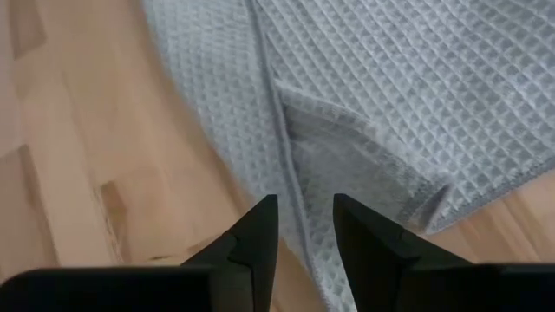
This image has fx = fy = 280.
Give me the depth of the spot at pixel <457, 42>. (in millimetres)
167 millimetres
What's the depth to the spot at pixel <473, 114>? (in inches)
6.2 inches
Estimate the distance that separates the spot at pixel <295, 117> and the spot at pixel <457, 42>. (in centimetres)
11.0 centimetres
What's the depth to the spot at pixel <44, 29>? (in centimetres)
23.7 centimetres
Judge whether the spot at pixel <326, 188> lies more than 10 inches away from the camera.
No
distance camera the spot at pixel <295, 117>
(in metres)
0.155 metres
